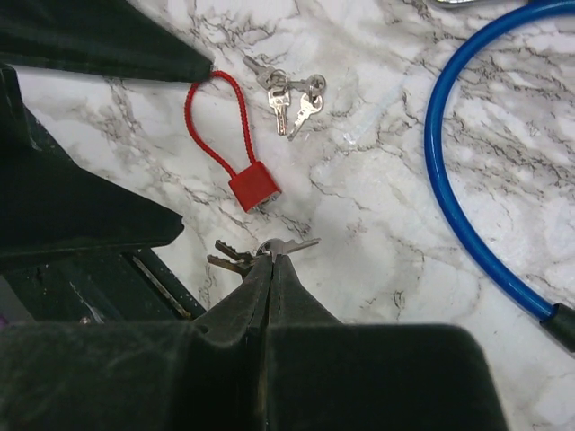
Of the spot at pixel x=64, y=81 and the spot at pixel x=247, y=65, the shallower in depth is the spot at pixel x=247, y=65.
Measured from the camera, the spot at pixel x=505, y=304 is 24.3 cm away.
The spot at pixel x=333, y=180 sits 28.6 cm from the camera.
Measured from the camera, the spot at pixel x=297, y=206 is 29.3 cm away.
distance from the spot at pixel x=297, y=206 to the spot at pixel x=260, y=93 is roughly 10.6 cm
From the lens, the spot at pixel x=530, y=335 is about 23.7 cm away.
